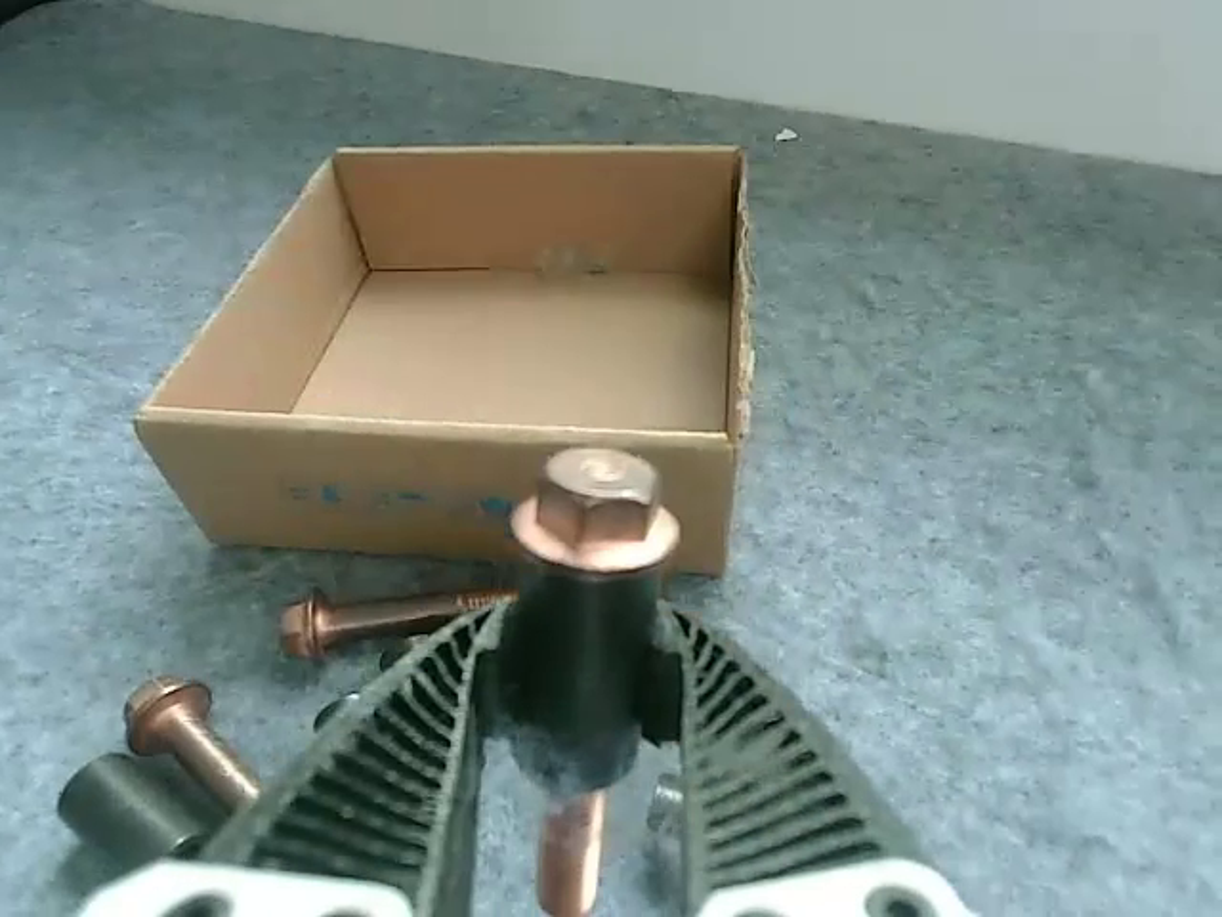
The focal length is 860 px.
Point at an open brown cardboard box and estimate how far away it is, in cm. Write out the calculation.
Pixel: (384, 488)
Opposite edges: (203, 328), (754, 363)
Size in the image = √((754 - 203)² + (363 - 328)²) = 552 px
Actual size ≈ 16.0 cm
Depth = focal length × actual size / size in the image = 860 × 16.0 / 552 = 24.9 cm
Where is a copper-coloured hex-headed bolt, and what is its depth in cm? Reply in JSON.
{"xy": [596, 512], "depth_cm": 10.0}
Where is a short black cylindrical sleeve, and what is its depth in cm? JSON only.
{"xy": [575, 602], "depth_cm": 10.3}
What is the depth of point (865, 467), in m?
0.273
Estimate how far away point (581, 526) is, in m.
0.101
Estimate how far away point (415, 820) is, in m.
0.084
